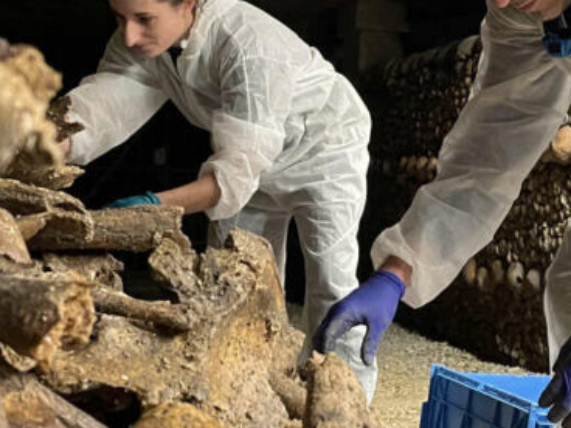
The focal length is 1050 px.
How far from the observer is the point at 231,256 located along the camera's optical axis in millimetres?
1267

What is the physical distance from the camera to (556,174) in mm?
5148

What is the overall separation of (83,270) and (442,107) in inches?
202

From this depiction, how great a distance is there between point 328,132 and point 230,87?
0.46 m

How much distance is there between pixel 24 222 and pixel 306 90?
7.56ft

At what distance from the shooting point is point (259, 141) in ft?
9.56

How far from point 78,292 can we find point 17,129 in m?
0.38

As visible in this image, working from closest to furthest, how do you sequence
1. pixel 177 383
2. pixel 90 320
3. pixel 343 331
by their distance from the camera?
1. pixel 90 320
2. pixel 177 383
3. pixel 343 331

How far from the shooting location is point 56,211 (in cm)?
113

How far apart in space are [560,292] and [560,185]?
2.66m

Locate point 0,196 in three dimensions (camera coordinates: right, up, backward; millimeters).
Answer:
(-304, 19, -1116)

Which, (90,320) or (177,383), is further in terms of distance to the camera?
(177,383)

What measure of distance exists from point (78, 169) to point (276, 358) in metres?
0.41

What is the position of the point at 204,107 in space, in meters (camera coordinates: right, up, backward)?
(-0.25, 0.33, -3.24)

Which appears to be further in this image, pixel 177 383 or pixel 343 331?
pixel 343 331

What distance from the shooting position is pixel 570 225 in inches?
102

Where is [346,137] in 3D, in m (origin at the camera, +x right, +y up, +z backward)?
(0.20, 0.25, -3.40)

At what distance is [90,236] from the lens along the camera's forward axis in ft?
3.83

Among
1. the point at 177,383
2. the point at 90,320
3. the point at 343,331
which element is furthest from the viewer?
the point at 343,331

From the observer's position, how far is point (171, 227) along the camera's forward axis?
1.28m

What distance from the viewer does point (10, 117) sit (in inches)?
15.1

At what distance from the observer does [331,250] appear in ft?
11.1
